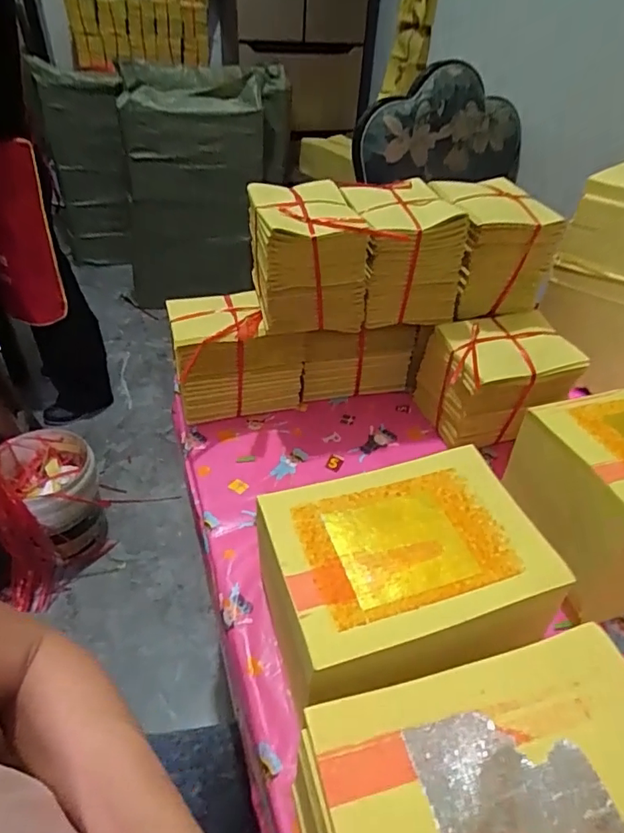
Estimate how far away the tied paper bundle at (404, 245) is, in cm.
70.8
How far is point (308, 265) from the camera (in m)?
0.600
